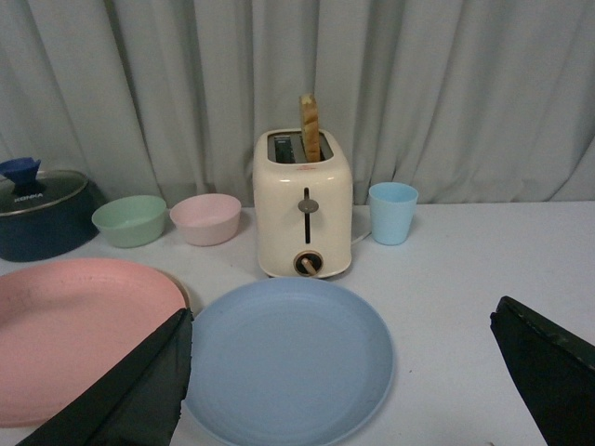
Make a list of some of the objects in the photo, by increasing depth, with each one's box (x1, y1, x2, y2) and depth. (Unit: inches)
- blue plate: [186, 278, 394, 446]; 15.8 in
- cream toaster: [253, 129, 352, 278]; 17.3 in
- pink plate: [0, 258, 185, 427]; 17.9 in
- bread slice: [300, 94, 321, 163]; 19.2 in
- blue cup: [369, 182, 418, 245]; 22.2 in
- dark blue pot: [0, 171, 103, 262]; 22.4 in
- green bowl: [92, 195, 167, 248]; 26.6 in
- pink bowl: [170, 193, 241, 246]; 26.6 in

